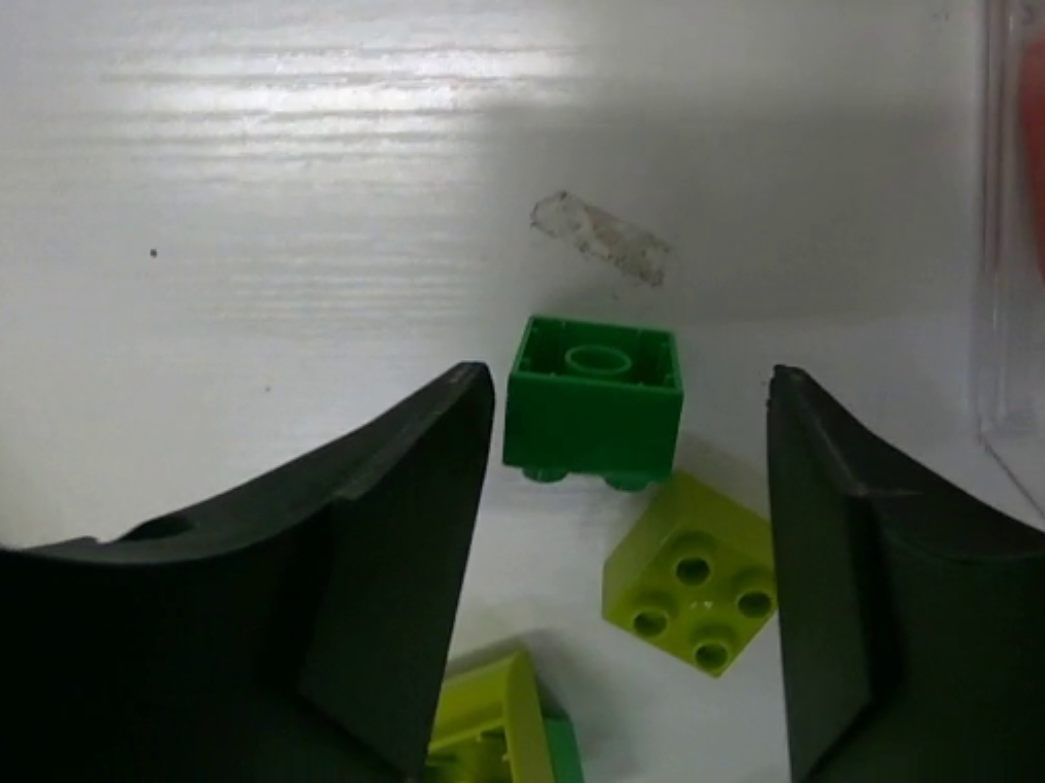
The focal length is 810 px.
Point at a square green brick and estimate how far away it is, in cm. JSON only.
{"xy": [689, 577], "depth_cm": 17.2}
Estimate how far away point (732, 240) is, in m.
0.169
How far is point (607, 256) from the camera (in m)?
0.169
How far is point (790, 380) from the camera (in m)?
0.131
